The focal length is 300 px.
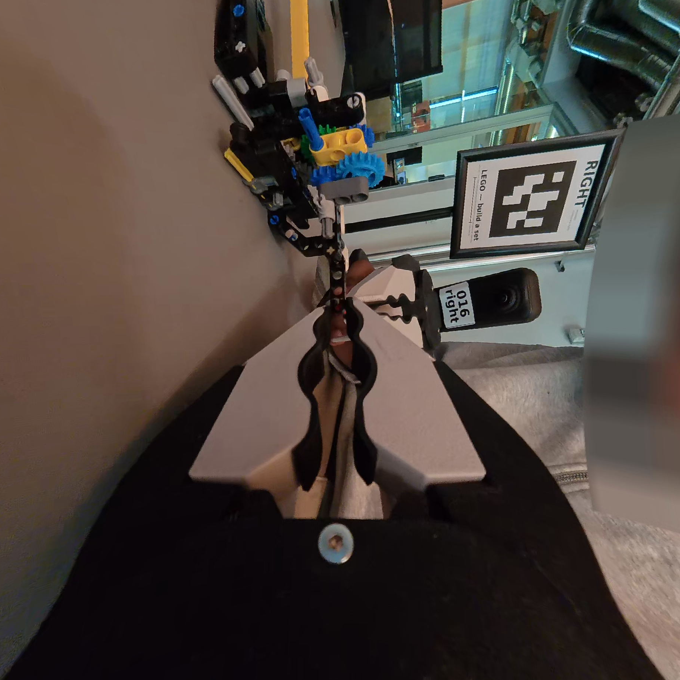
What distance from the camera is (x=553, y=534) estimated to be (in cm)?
5.5

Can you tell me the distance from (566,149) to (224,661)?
875 millimetres

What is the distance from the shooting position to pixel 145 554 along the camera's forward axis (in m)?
0.05

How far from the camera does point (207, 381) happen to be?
0.340 ft

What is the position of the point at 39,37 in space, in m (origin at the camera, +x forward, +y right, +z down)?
(0.061, -0.061, -0.061)

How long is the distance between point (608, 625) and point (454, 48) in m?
7.01

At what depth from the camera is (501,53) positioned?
4816mm

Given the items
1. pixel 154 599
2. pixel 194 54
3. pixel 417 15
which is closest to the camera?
pixel 154 599

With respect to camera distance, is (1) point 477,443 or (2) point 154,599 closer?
(2) point 154,599

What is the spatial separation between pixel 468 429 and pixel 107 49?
0.13 m

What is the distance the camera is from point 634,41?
7.825 feet

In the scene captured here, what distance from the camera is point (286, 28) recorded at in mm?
208

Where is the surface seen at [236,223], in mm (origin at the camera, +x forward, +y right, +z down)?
(129, -44, -50)

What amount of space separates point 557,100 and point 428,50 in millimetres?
2293

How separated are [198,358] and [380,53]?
2.43m

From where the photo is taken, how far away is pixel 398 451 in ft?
0.23

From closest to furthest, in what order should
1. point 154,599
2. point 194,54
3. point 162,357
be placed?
point 154,599, point 162,357, point 194,54

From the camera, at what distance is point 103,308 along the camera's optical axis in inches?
2.77

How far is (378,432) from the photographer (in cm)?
7.4

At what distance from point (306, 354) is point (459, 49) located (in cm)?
697.5

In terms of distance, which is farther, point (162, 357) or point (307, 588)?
point (162, 357)

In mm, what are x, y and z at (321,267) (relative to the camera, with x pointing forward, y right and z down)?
(257, -15, -62)

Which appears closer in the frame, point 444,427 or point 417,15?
point 444,427
